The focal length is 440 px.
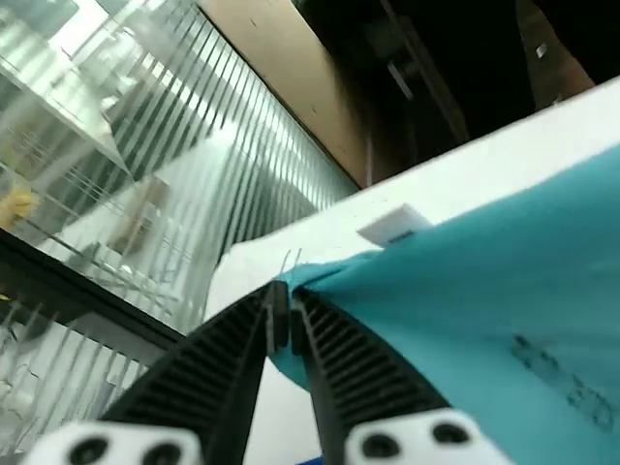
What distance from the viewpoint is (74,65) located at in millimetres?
858

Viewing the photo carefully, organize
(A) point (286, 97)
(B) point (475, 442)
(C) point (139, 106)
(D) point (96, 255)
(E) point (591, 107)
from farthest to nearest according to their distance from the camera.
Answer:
(A) point (286, 97) → (C) point (139, 106) → (D) point (96, 255) → (E) point (591, 107) → (B) point (475, 442)

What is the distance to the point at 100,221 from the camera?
2.618 ft

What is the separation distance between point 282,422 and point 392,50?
1536 millimetres

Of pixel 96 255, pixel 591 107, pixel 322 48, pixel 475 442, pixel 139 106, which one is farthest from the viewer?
pixel 322 48

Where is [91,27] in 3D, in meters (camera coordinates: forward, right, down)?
(0.911, -0.452, -0.426)

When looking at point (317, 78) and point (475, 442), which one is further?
point (317, 78)

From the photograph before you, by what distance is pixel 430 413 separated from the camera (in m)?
0.080

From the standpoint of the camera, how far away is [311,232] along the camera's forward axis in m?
0.662

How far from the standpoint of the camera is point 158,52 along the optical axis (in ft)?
3.373

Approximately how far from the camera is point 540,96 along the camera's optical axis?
1302 millimetres

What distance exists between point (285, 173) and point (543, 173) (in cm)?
79.5

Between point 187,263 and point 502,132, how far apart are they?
0.633 meters

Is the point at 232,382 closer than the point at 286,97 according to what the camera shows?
Yes

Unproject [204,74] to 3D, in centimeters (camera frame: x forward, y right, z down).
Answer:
(111.3, -26.5, -40.3)

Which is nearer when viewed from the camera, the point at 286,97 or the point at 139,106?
the point at 139,106

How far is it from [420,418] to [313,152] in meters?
1.251

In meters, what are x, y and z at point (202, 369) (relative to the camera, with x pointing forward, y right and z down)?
(0.093, -0.023, 0.029)

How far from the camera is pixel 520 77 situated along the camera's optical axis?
42.11 inches

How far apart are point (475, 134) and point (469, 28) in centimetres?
31.3

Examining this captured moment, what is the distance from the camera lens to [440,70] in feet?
3.698

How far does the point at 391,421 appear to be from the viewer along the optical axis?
0.250 feet

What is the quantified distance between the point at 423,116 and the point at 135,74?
1.141 metres
